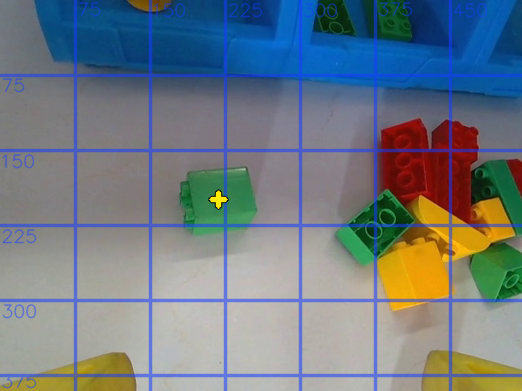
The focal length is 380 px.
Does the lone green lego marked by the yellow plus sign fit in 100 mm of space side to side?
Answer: Yes
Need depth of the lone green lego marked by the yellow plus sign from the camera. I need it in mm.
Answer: 231 mm or so.
